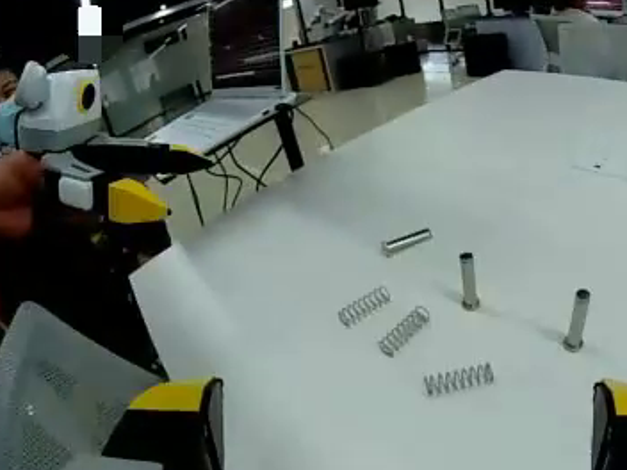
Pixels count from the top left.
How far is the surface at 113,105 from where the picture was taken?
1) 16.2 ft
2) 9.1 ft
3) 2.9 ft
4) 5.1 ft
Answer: 1
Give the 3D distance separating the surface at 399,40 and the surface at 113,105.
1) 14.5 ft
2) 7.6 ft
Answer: 1
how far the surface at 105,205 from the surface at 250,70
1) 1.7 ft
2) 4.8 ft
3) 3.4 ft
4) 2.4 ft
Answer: 1
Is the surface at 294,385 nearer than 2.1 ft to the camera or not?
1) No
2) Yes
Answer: 2
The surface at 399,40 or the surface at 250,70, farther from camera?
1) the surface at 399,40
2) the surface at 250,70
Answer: 1
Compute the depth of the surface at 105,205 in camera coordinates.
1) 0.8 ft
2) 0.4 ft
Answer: 1
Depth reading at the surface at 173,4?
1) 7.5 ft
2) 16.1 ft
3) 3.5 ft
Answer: 2
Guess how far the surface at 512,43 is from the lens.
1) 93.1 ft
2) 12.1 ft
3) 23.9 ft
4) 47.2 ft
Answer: 2
